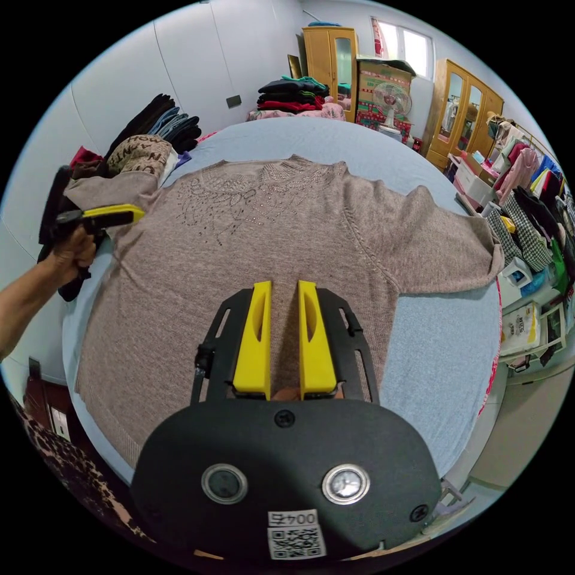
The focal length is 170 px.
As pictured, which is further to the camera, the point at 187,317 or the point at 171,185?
the point at 171,185

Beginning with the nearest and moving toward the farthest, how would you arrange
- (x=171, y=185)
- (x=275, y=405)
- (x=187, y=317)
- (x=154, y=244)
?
(x=275, y=405)
(x=187, y=317)
(x=154, y=244)
(x=171, y=185)

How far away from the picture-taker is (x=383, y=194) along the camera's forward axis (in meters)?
0.19

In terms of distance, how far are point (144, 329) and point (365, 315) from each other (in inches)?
9.76

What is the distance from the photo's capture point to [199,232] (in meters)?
0.20

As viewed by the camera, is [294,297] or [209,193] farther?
[209,193]

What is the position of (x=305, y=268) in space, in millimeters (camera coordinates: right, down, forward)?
(16, -24, 161)

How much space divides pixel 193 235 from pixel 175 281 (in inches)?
2.82

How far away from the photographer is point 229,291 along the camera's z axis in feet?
0.53

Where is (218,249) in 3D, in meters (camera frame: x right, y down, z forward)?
(-0.083, -0.052, 0.185)

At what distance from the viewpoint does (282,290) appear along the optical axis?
0.510 ft

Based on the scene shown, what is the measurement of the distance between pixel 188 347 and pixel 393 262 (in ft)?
0.75

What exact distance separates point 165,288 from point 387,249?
0.26 metres

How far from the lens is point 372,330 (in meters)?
0.13

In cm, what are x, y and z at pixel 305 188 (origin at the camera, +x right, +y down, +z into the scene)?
(2.4, -14.6, 20.8)

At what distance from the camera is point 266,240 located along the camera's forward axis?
0.18 meters

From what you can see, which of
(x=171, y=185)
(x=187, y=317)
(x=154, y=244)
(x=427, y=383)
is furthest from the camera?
(x=171, y=185)

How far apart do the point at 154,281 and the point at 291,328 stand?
194mm

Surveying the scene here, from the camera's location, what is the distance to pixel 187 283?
173 millimetres

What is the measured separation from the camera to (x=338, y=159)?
0.25 meters

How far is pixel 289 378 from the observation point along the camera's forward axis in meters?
0.13

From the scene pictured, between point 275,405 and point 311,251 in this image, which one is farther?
point 311,251

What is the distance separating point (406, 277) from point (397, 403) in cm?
12.0
